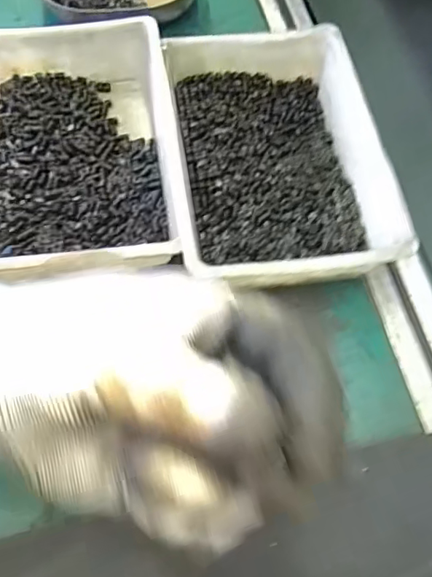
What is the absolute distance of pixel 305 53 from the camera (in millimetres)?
403

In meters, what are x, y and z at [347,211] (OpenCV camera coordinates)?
(0.091, -0.054, 0.365)

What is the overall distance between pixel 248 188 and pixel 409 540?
9.27 inches

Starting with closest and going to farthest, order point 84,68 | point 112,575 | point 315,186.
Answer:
point 112,575
point 315,186
point 84,68

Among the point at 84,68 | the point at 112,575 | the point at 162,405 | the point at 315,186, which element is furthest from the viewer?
the point at 84,68

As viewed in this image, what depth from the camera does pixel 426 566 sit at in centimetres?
29.0

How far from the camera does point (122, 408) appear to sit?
0.493 feet

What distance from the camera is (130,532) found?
11.45 inches

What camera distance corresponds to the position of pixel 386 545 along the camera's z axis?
0.295 m

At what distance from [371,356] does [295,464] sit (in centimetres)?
21.7

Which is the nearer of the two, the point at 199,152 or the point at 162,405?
the point at 162,405

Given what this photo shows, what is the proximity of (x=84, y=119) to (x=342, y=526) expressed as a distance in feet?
1.077

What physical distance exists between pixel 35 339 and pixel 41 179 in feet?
0.666

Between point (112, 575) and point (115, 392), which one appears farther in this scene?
point (112, 575)

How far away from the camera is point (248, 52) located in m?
0.398

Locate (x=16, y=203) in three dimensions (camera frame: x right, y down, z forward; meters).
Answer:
(-0.134, -0.057, 0.355)

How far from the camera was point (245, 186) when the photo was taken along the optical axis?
0.366 metres

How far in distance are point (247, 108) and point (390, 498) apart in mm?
284

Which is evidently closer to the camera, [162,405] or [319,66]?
[162,405]

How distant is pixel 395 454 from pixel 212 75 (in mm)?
298

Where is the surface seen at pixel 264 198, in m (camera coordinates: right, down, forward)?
(0.033, -0.063, 0.364)

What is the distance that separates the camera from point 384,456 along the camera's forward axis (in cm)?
30.9

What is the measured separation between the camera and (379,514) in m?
0.300
